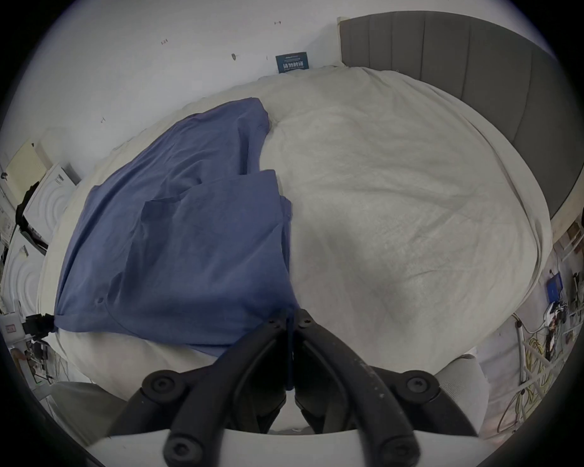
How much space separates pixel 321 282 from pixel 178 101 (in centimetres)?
123.3

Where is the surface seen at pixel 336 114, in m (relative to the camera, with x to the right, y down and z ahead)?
(0.074, -0.198, 0.250)

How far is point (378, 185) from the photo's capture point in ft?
0.535

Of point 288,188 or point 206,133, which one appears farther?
point 206,133

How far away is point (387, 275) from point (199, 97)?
1209 millimetres

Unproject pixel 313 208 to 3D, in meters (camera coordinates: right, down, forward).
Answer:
(0.020, -0.023, 0.162)

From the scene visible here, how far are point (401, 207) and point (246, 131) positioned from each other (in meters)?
0.241

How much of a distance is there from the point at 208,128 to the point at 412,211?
35.4 cm

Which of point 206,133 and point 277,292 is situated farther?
point 206,133

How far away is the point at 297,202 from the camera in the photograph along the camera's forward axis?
0.551ft

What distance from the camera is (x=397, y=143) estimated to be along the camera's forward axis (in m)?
0.194

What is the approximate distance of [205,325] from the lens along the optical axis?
120mm

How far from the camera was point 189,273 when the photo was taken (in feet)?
0.453

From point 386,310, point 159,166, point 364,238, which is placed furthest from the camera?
point 159,166

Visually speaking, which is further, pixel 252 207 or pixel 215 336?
pixel 252 207

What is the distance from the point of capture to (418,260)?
0.121 meters

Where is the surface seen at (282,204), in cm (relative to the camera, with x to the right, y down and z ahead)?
(-0.9, -2.6, 15.9)

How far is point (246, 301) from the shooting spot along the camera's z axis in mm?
120

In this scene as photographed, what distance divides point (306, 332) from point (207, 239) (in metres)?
0.119

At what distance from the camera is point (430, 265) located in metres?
0.116

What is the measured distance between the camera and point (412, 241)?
0.129 metres

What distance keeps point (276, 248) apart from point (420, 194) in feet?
0.496

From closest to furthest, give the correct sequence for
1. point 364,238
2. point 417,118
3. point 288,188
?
point 364,238
point 288,188
point 417,118
